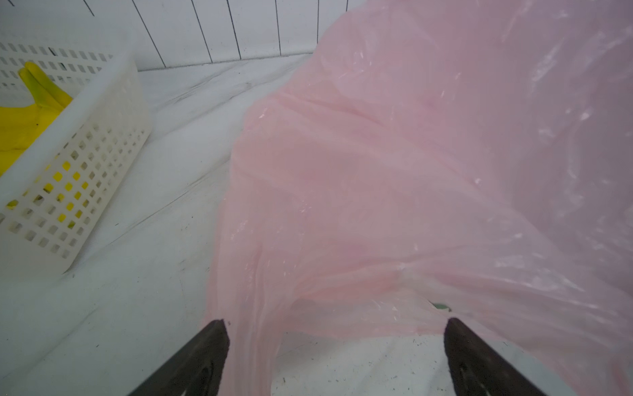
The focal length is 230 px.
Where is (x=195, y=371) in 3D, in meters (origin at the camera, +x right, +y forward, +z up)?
(-0.038, 0.074, -0.052)

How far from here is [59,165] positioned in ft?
0.62

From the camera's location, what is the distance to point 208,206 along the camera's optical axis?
252 mm

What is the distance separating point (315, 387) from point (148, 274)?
174 mm

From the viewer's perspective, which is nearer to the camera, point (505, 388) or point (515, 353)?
point (505, 388)

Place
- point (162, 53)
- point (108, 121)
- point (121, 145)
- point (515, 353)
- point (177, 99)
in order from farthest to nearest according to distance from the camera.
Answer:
point (162, 53) > point (177, 99) > point (121, 145) > point (108, 121) > point (515, 353)

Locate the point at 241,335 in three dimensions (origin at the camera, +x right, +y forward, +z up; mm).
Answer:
(-62, 193, -108)

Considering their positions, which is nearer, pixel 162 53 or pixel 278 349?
pixel 278 349

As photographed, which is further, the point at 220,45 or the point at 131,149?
the point at 220,45

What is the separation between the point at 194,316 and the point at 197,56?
1.316 feet

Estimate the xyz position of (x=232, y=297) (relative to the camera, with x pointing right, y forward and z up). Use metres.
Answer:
(-0.075, 0.207, -0.084)

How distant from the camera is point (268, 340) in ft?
0.63

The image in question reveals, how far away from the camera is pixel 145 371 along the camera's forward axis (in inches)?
7.05

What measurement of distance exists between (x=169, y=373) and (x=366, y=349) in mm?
170

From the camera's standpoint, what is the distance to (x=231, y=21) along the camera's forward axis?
1.286ft

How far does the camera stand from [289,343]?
7.57 inches

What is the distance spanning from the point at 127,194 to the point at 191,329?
15.9 centimetres

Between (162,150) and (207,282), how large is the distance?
17.0cm

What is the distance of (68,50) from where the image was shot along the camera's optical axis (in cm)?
27.8

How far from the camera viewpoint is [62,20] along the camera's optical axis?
0.871 ft

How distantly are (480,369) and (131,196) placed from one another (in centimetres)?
31.5

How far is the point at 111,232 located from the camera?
0.23 m

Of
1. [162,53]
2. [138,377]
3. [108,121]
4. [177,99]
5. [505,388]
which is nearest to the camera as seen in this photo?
[505,388]
